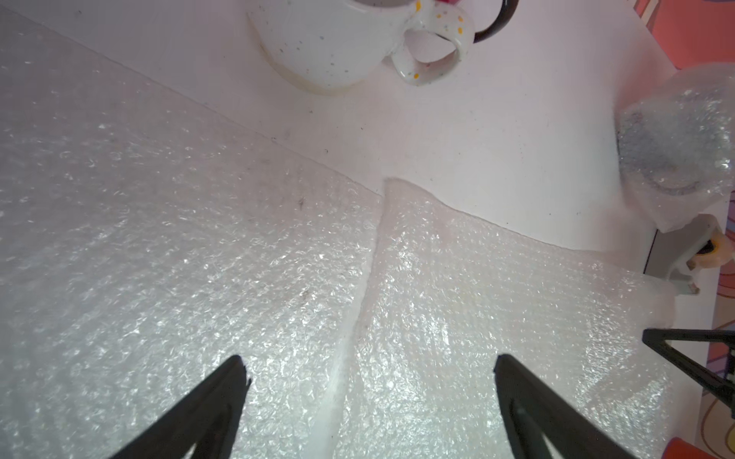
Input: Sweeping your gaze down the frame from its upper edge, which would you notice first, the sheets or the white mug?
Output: the white mug
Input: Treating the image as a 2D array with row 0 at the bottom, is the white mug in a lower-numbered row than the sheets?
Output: no
